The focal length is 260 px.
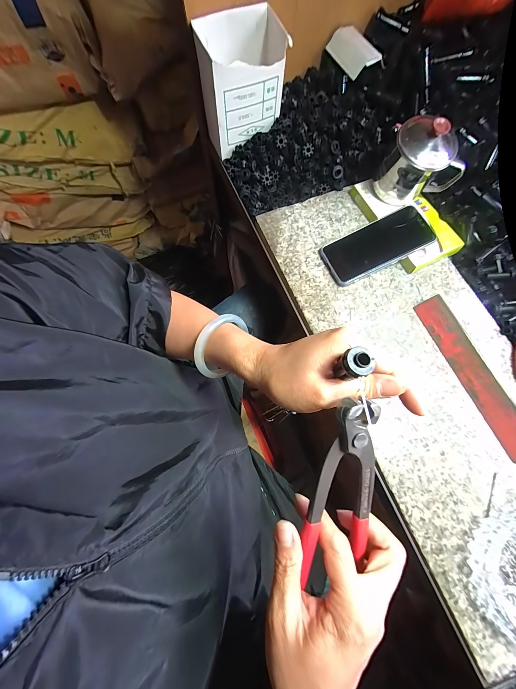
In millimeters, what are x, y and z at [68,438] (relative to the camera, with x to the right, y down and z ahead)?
(-124, 61, 169)

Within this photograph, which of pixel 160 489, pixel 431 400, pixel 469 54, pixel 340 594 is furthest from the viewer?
pixel 469 54

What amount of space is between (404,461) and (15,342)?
401 millimetres

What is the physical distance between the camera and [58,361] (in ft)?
0.579

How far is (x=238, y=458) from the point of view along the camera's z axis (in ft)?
1.318

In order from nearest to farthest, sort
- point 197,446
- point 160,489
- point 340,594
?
point 340,594 → point 160,489 → point 197,446

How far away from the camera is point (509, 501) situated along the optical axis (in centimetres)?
31.2

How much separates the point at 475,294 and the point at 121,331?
0.495m

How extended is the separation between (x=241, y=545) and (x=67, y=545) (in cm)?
27.9

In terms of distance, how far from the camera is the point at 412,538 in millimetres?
304

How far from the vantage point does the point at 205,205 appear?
1.208m

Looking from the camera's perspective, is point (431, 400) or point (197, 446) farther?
point (431, 400)

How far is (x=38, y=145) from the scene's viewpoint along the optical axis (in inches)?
29.81

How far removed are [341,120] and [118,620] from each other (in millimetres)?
649

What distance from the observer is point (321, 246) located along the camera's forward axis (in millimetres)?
419

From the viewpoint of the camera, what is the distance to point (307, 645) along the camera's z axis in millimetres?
155

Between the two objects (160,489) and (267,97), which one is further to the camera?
(267,97)

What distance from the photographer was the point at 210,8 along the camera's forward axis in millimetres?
351

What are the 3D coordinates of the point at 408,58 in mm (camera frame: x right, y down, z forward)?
(247, -470, 424)

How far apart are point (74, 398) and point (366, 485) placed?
0.694ft

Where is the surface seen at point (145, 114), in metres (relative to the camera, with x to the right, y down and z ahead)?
(-0.347, -0.705, 0.793)

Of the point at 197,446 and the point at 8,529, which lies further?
the point at 197,446

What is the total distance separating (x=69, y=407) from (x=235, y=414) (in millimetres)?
310
